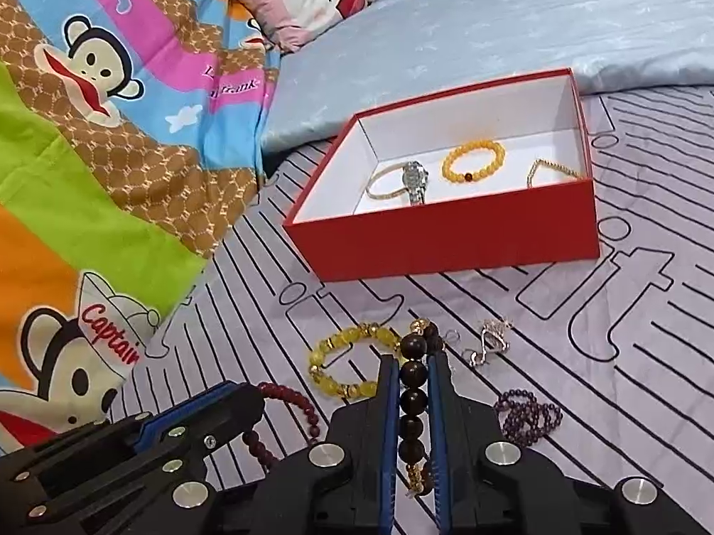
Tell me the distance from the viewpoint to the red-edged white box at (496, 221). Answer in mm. 279
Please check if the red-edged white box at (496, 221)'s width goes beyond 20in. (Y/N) N.
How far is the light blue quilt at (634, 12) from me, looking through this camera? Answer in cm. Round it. 51
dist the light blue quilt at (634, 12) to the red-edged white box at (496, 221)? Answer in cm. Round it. 48
